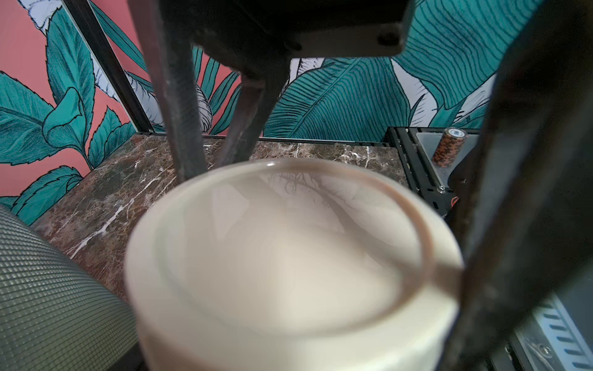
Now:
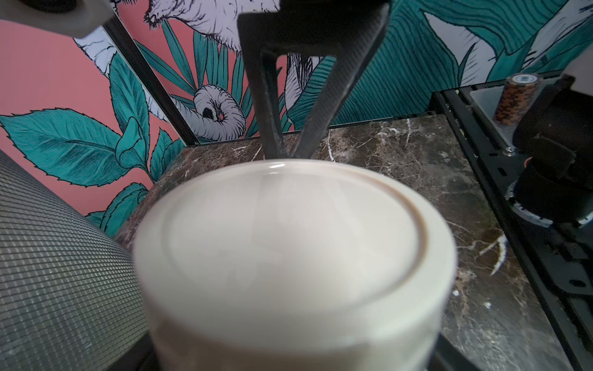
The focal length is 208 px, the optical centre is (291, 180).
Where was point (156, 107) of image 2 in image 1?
[105, 82]
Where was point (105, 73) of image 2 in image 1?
[41, 28]
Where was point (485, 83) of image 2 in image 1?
[427, 128]
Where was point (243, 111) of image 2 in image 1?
[211, 107]
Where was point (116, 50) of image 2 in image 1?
[61, 4]
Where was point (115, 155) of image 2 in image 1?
[43, 130]
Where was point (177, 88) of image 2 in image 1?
[136, 66]
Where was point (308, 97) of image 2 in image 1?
[280, 107]
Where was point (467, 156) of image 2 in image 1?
[411, 188]
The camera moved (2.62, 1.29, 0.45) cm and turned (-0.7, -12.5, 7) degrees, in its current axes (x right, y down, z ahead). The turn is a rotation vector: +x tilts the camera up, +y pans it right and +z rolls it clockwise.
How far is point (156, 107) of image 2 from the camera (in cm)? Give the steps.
Same point in image 1: (105, 82)
Lens distortion: small, but non-square pixels can throw off triangulation
Depth by eye ≈ 63.7 cm
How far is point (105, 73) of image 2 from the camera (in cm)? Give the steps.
Same point in image 1: (41, 28)
Lens distortion: small, but non-square pixels can throw off triangulation
Depth by eye ≈ 51.7 cm
